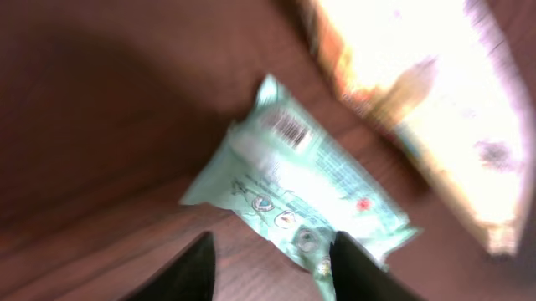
Tell me the end-effector-frame translation to the green packet located at [280, 176]. Answer in a sentence.
Seen from the gripper's frame, the fingertips reach the green packet located at [280, 176] by moving 0.2 inches right, 0.0 inches up and 1.8 inches forward.
How much lateral travel brings the tool tip in line with the barcode located at [289, 128]? Answer in a sentence.
Measured left/right from the fingertips, the barcode located at [289, 128] sits 0.4 inches right.
From the end effector's own viewpoint, up or down to point at the barcode located at [289, 128]? Answer in a sentence.
To face the barcode located at [289, 128] head-on, the arm should shift in its camera frame up.
Please estimate how far the barcode located at [289, 128] lies ahead of the gripper tips along its pointing axis. Answer in a sentence.
The approach depth from the fingertips to the barcode located at [289, 128] is about 2.7 inches.
